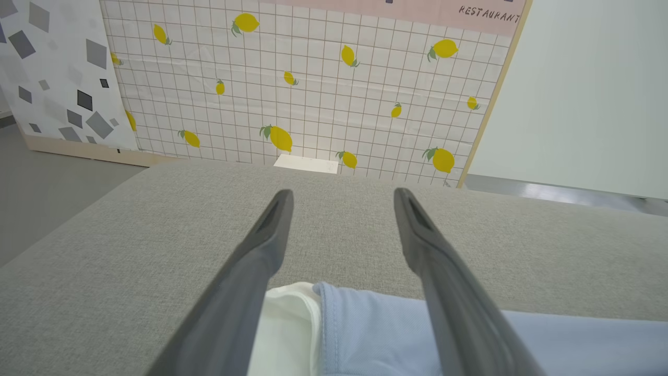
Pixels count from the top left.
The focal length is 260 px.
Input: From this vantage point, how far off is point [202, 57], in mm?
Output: Roughly 786 millimeters.
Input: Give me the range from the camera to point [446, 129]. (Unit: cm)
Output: Maybe 84 centimeters.
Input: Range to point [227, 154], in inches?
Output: That's 38 inches.
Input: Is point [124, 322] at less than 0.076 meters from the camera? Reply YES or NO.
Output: NO.
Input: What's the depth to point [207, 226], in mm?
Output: 279 millimeters or so.
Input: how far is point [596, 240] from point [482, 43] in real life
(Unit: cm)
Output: ~62 centimeters
